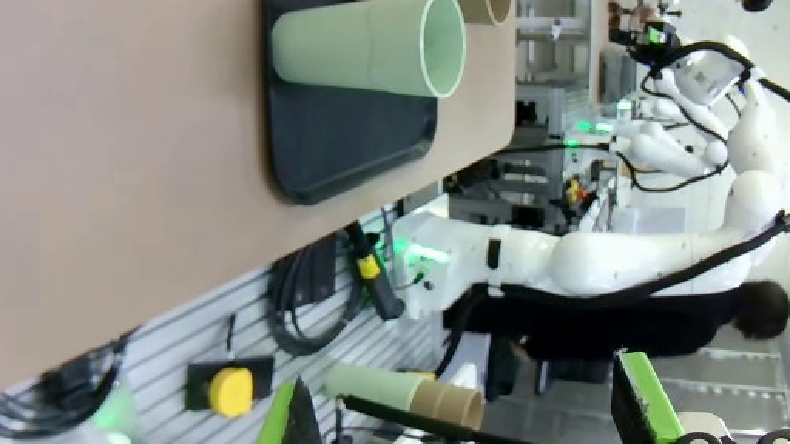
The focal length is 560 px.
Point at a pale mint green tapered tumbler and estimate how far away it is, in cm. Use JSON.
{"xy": [398, 43], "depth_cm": 41.5}
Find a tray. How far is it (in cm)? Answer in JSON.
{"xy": [334, 136], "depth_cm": 59.2}
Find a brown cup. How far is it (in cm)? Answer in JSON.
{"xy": [451, 404], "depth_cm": 78.7}
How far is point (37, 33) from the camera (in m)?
0.282
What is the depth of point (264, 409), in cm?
72.5
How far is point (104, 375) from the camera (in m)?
0.461
